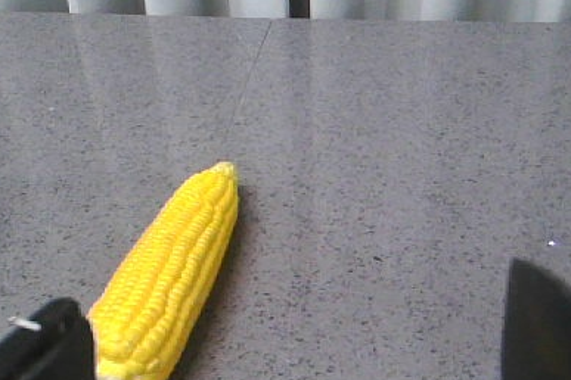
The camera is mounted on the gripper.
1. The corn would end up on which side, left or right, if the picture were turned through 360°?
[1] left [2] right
1
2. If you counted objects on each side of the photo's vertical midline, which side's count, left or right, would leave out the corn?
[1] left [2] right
2
